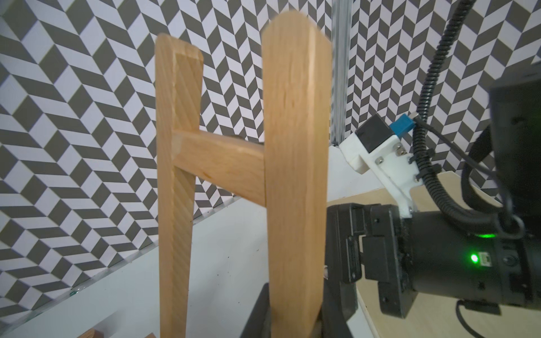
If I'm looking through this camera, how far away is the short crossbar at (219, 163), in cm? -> 8.6 centimeters
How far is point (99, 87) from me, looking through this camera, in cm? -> 26.1 centimeters
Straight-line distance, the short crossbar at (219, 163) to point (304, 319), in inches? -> 2.6 inches
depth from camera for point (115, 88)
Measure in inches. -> 10.7 inches
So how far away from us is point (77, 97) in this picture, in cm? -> 25.2 centimeters
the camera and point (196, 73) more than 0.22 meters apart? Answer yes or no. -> no
